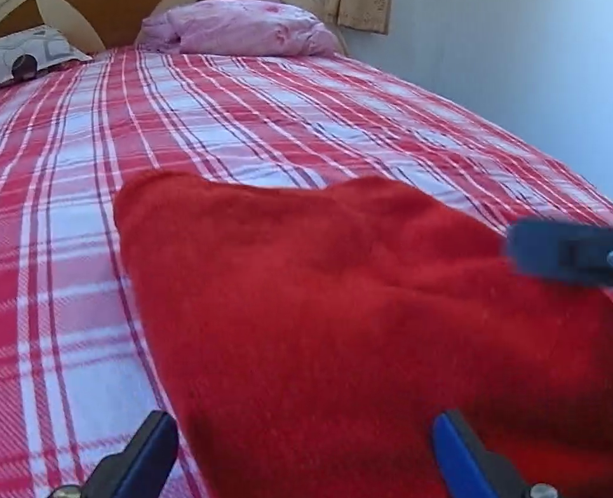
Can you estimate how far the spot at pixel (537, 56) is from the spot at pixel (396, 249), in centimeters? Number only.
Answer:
168.2
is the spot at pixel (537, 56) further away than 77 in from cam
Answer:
no
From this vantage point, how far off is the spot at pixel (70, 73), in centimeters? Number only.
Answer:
83.5
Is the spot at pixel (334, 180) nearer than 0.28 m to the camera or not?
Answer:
no
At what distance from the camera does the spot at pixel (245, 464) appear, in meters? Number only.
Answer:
0.099
